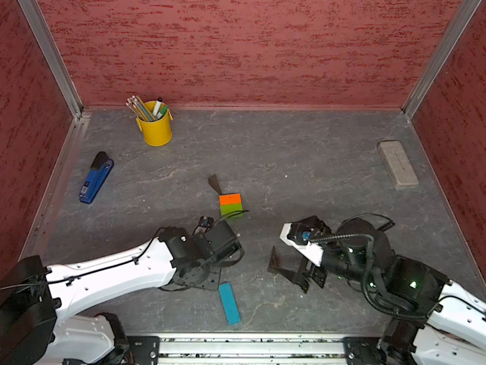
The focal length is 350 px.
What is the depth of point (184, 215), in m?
0.971
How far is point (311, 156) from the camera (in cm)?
111.2
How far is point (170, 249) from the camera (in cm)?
55.9
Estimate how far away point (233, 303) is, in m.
0.815
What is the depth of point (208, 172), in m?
1.067
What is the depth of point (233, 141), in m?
1.148
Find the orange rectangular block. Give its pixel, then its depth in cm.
(228, 198), 97.7 cm
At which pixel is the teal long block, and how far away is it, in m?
(226, 292), 0.834 m
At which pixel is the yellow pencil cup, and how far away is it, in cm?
(157, 133), 110.9 cm
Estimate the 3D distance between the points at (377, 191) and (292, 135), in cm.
31.5
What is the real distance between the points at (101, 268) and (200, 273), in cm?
18.0
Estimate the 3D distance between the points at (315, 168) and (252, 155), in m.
0.201
